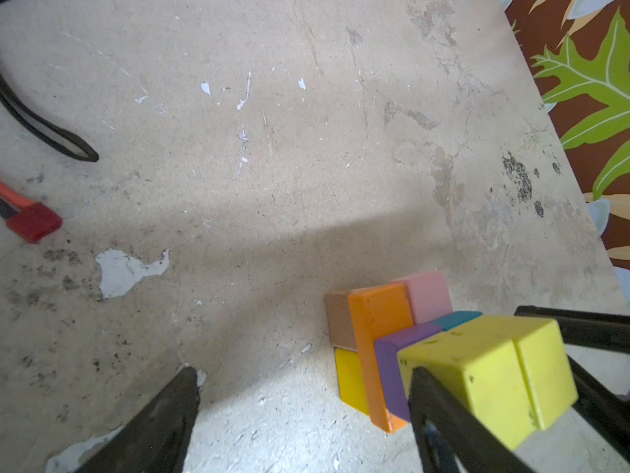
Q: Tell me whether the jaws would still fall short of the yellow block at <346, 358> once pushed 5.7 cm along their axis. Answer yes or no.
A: No.
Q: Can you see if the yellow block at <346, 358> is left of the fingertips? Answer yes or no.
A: No.
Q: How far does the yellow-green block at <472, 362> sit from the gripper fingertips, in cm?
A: About 5.7 cm.
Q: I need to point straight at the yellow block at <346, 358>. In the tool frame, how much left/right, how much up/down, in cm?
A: Right by 2.5 cm, down by 3.8 cm.
